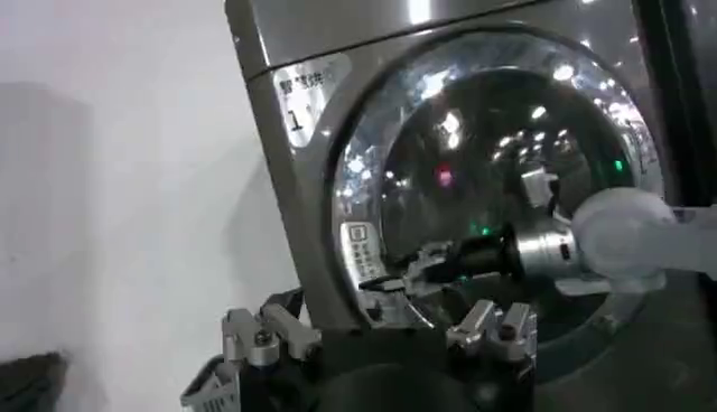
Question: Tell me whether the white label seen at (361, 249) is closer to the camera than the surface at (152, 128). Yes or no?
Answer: Yes.

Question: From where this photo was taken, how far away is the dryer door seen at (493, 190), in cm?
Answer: 60.9

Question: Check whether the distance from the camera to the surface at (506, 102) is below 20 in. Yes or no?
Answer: No.

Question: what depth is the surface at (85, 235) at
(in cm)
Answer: 114.5

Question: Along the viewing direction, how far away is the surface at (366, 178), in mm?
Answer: 570

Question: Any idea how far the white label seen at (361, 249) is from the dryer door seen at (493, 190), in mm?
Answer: 238

